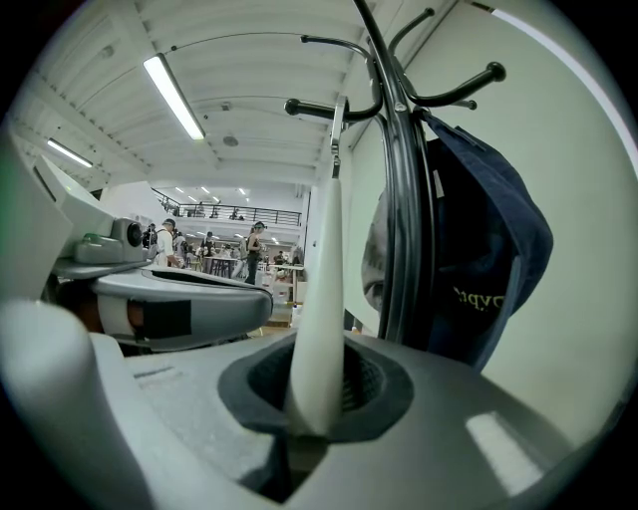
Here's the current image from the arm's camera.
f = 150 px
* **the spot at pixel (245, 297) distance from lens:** 8 centimeters
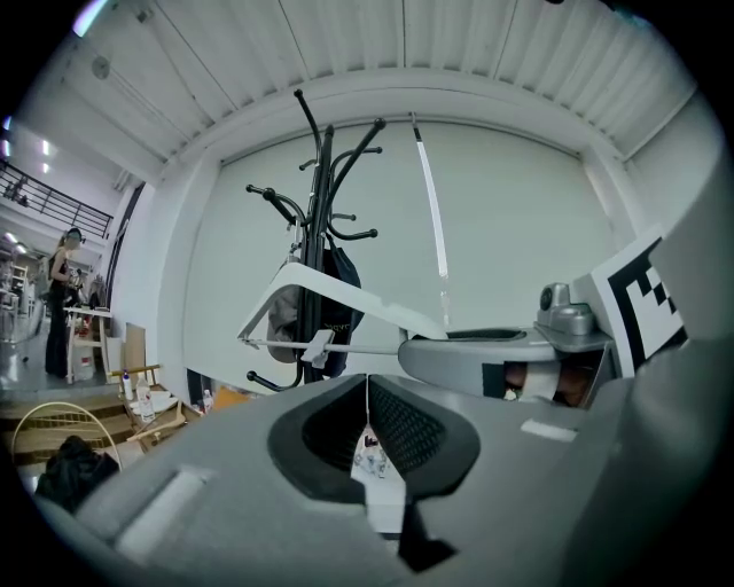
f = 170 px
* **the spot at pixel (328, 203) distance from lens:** 34 centimeters
